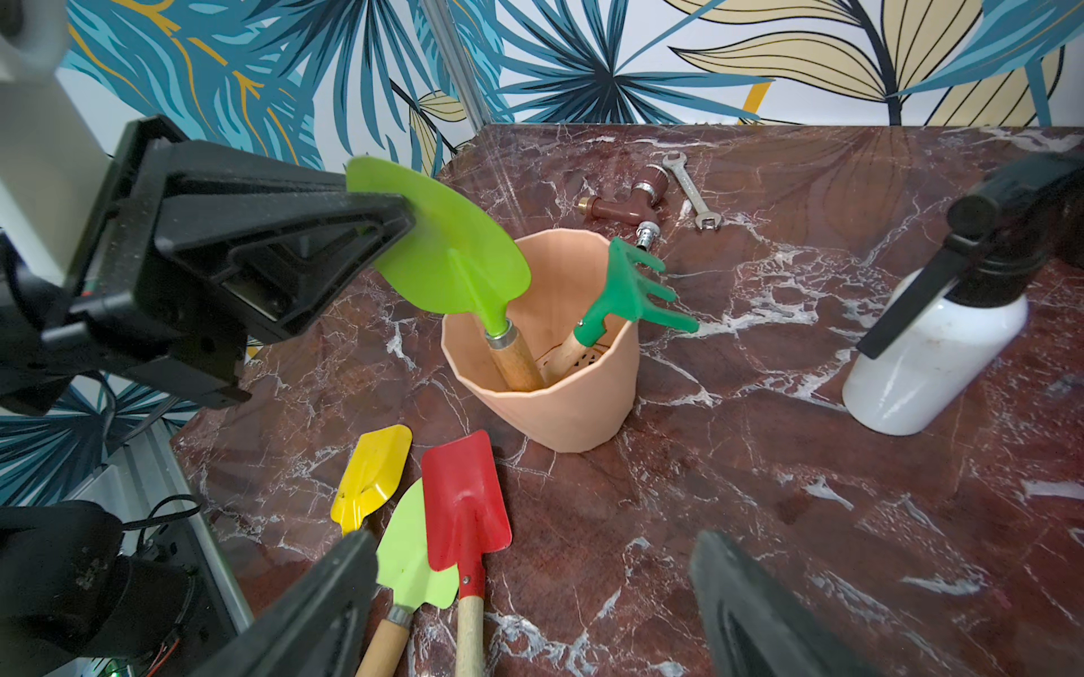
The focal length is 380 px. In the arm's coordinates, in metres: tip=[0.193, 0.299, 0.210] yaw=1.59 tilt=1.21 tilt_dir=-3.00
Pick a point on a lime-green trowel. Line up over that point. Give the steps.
Lime-green trowel: at (451, 246)
Spot straight below the gripper: (633, 637)
Offset right in the image: about -0.038 m
Offset up in the image: about 0.120 m
Image right, in the arm's axes = (cos(yaw), sin(yaw)) = (cos(1.59), sin(1.59)) = (-0.019, 1.000)
Image up, in the arm's axes = (-sin(yaw), cos(yaw)) = (-1.000, -0.019)
Move = offset right * image right + offset up * image up = -0.038 * (-0.019, 1.000) + 0.120 * (-1.000, -0.019) = (-0.119, -0.040) m
Target = tip + move = (0.193, 0.299) + (-0.119, -0.040) = (0.074, 0.259) m
Distance to move = sqrt((-0.119)^2 + (-0.040)^2) = 0.126 m
Lined up to begin with (within 0.02 m)? 0.126 >= 0.02, so no
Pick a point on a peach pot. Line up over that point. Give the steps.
Peach pot: at (563, 404)
Spot straight below the gripper: (633, 637)
Offset right in the image: about -0.014 m
Offset up in the image: about 0.100 m
Image right, in the arm's axes = (cos(yaw), sin(yaw)) = (cos(1.59), sin(1.59)) = (-0.019, 1.000)
Image up, in the arm's axes = (-sin(yaw), cos(yaw)) = (-1.000, -0.019)
Move = offset right * image right + offset up * image up = -0.014 * (-0.019, 1.000) + 0.100 * (-1.000, -0.019) = (-0.100, -0.016) m
Target = tip + move = (0.193, 0.299) + (-0.100, -0.016) = (0.093, 0.283) m
Distance to move = sqrt((-0.100)^2 + (-0.016)^2) = 0.101 m
Lined up to begin with (within 0.02 m)? 0.101 >= 0.02, so no
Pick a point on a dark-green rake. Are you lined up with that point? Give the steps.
Dark-green rake: at (634, 288)
Spot straight below the gripper: (633, 637)
Offset right in the image: about 0.041 m
Offset up in the image: about 0.144 m
Image right, in the arm's axes = (cos(yaw), sin(yaw)) = (cos(1.59), sin(1.59)) = (-0.019, 1.000)
Image up, in the arm's axes = (-sin(yaw), cos(yaw)) = (-1.000, -0.019)
Move = offset right * image right + offset up * image up = 0.041 * (-0.019, 1.000) + 0.144 * (-1.000, -0.019) = (-0.145, 0.038) m
Target = tip + move = (0.193, 0.299) + (-0.145, 0.038) = (0.048, 0.337) m
Distance to move = sqrt((-0.145)^2 + 0.038^2) = 0.150 m
Lined up (within 0.02 m)? 0.150 >= 0.02, so no
